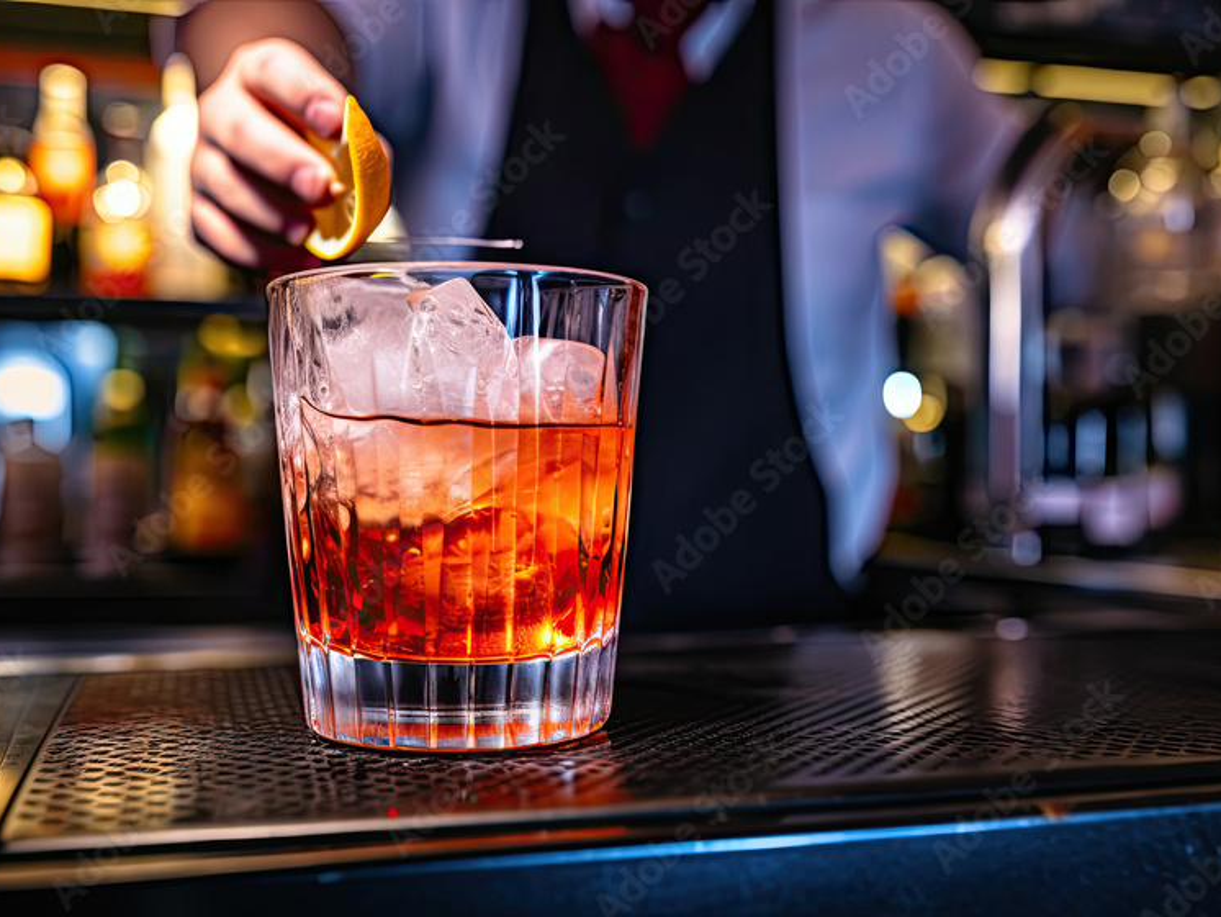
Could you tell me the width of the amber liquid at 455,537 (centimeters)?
8.1

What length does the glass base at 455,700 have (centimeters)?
7.3

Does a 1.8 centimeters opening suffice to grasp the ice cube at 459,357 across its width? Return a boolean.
false

